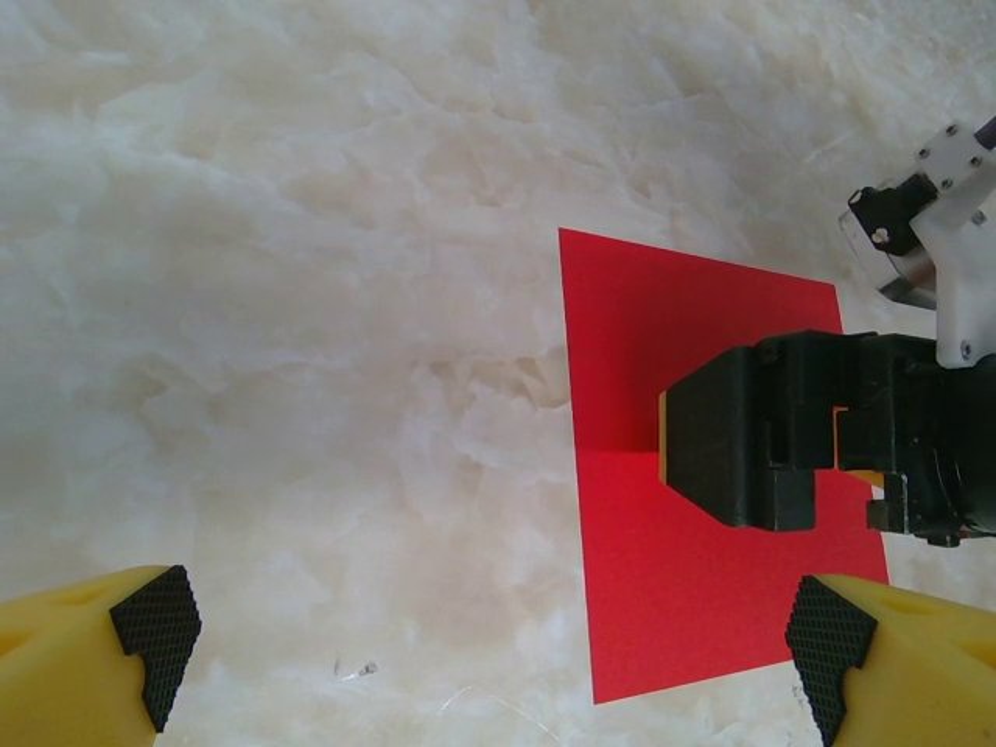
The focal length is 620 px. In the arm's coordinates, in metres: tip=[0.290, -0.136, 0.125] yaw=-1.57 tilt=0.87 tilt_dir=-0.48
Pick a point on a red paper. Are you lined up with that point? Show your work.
Red paper: at (690, 592)
Where the gripper would land, going straight down: (317, 578)
Gap right in the image ≈ 0.154 m
Gap up in the image ≈ -0.006 m
Image right, in the arm's axes = (cos(yaw), sin(yaw)) = (cos(-1.57), sin(-1.57)) = (0.001, -1.000)
Image up, in the arm's axes = (-sin(yaw), cos(yaw)) = (1.000, 0.001)
Move = gap right * image right + gap up * image up = 0.154 * (0.001, -1.000) + (-0.006) * (1.000, 0.001) = (-0.006, -0.154) m
Goal = tip + move = (0.290, -0.136) + (-0.006, -0.154) = (0.284, -0.290) m
Length of the move = sqrt((-0.006)^2 + (-0.154)^2) = 0.154 m
Lined up (within 0.02 m)? 0.154 >= 0.02, so no
